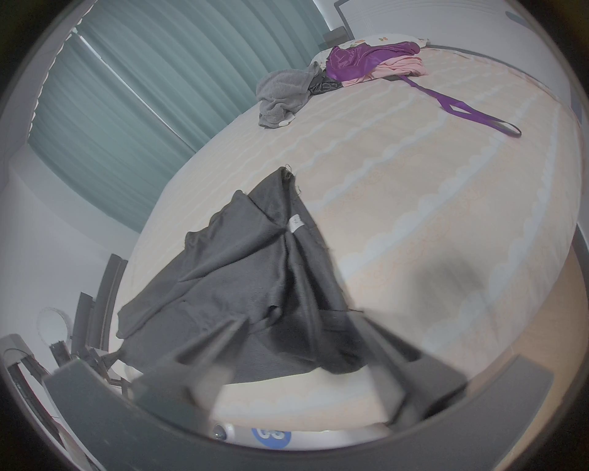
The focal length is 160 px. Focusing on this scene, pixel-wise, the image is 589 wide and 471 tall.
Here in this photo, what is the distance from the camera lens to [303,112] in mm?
335

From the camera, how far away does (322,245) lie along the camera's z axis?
13.1cm

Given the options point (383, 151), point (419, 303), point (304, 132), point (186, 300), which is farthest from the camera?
point (304, 132)

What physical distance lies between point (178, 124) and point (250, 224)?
1.74 metres

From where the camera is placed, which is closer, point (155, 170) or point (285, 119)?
point (285, 119)

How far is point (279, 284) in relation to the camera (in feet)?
0.39

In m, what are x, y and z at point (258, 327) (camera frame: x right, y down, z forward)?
(-0.028, 0.073, 0.113)

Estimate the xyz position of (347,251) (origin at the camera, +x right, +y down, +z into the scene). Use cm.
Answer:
(4.3, 1.3, 12.4)

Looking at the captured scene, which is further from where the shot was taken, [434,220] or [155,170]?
[155,170]

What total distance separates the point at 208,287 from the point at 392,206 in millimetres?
206

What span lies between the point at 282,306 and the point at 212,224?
0.18m

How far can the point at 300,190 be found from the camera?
18.7 centimetres

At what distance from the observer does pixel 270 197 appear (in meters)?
0.19

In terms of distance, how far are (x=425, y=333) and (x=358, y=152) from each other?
0.627ft

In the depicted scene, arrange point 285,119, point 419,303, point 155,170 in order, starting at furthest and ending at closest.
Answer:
point 155,170 → point 285,119 → point 419,303

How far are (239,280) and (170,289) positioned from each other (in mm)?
176

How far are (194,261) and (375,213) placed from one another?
9.43 inches

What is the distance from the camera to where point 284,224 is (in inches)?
6.11

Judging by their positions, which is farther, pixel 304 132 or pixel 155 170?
pixel 155 170

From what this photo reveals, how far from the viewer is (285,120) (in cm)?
33.5

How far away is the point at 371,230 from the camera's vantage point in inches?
4.80

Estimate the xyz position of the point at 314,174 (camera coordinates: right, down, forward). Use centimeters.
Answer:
(2.6, -7.7, 19.1)

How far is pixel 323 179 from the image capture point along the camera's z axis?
7.05 inches
